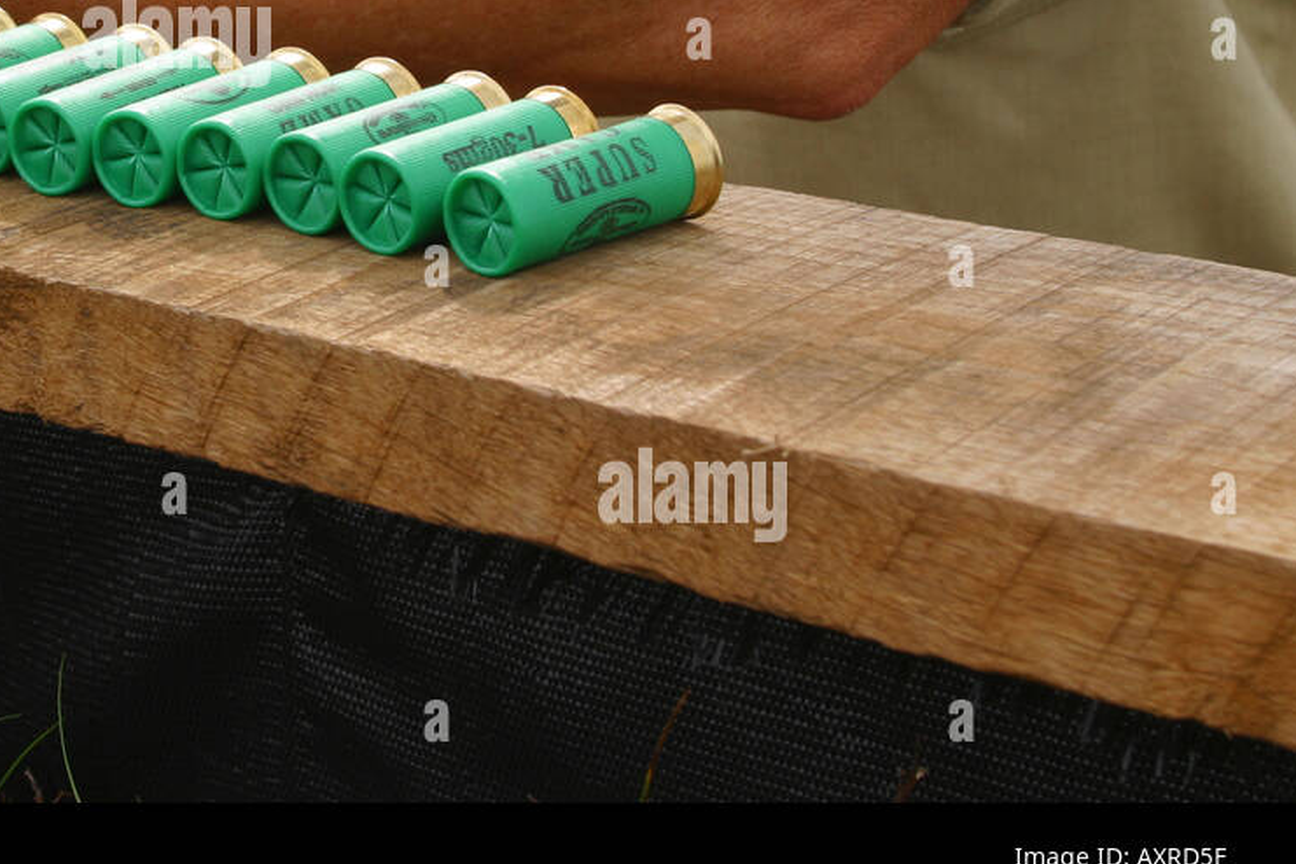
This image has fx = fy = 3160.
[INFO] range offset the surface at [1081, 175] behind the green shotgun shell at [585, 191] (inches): 6.2
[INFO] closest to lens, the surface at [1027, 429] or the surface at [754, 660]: surface at [1027, 429]
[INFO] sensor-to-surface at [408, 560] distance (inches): 27.0
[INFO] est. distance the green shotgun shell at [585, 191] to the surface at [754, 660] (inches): 4.3
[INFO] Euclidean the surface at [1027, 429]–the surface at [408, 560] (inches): 6.8
